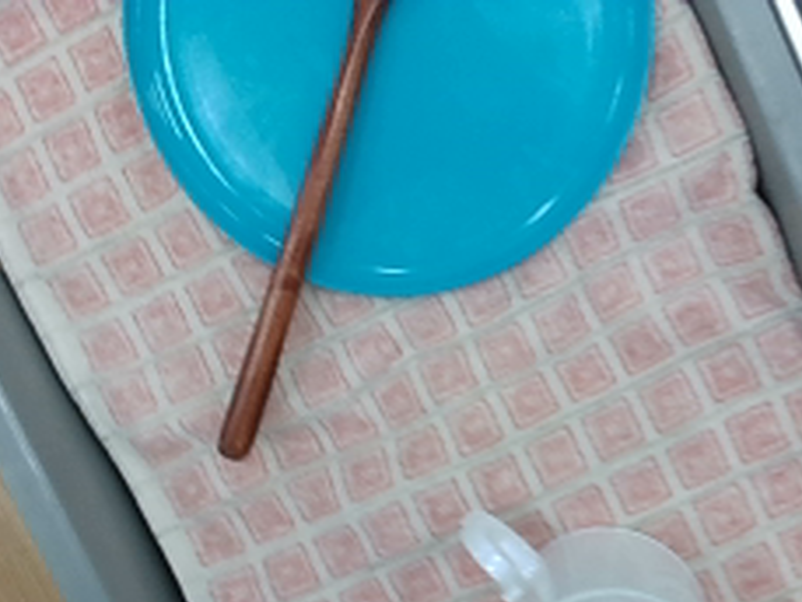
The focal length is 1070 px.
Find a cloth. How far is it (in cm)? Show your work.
Position in the image: (639, 379)
Opposite edges: (124, 471), (752, 193)
Apparent size = √((752 - 124)² + (471 - 193)²) = 687 px
Actual size ≈ 24.7 cm
Depth = focal length × actual size / apparent size = 1070 × 24.7 / 687 = 38.5 cm
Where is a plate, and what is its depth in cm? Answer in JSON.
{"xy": [495, 113], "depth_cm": 36.3}
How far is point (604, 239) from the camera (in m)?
0.37
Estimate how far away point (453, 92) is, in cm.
36.3
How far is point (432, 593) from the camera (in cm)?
39.2
